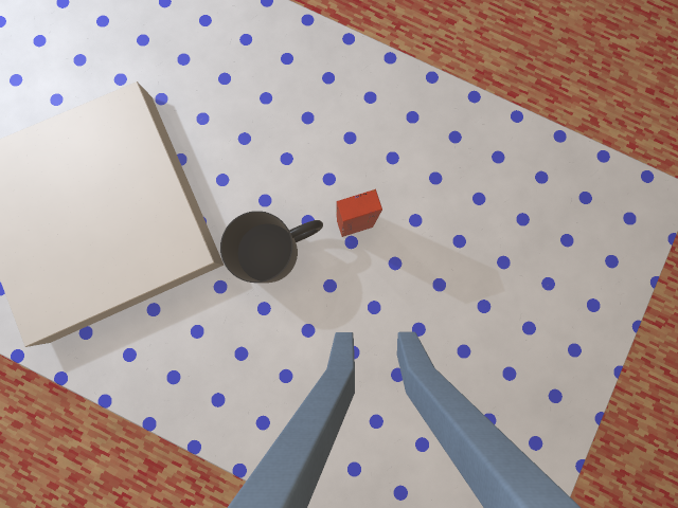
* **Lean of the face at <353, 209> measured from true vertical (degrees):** 90
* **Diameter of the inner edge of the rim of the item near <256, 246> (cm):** 7
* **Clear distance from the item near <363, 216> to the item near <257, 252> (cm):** 2
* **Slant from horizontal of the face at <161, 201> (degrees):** 0
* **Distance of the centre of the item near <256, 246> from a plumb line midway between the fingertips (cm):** 12
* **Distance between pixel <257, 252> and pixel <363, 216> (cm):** 16
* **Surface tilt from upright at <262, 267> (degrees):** 90
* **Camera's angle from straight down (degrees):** 6
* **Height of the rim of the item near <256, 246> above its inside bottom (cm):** 6
